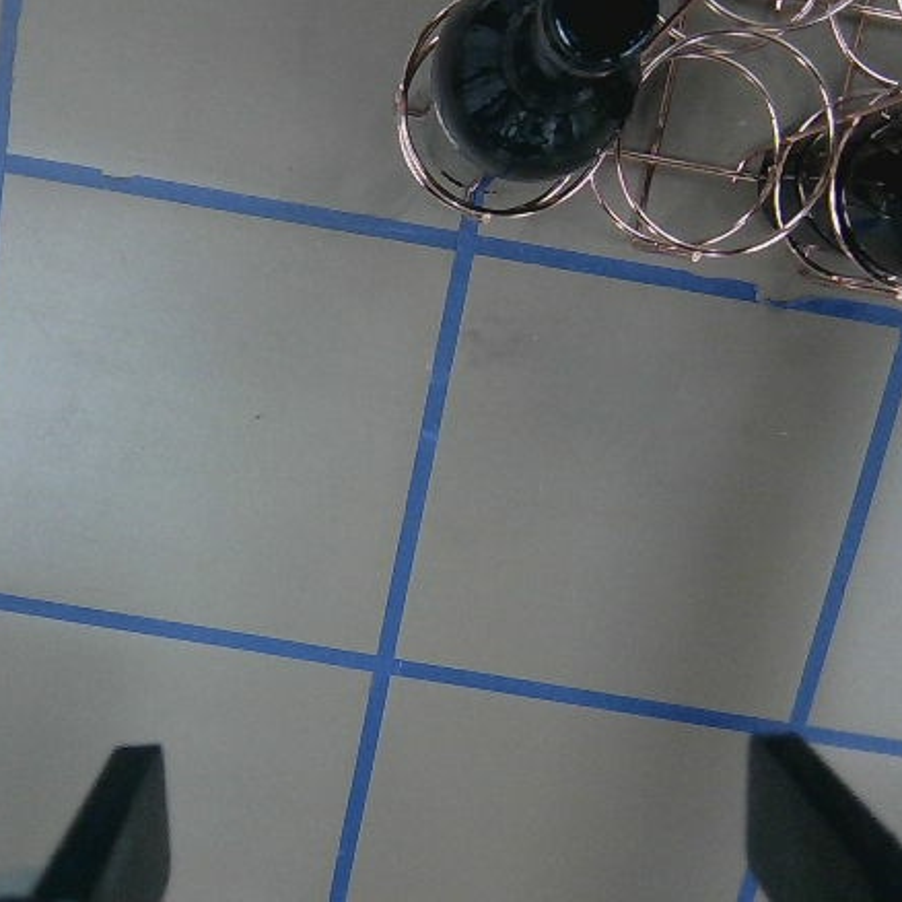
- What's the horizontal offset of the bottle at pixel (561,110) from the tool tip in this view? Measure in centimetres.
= right 4.5
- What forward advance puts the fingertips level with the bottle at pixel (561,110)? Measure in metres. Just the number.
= 0.156
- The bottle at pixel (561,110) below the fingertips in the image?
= no
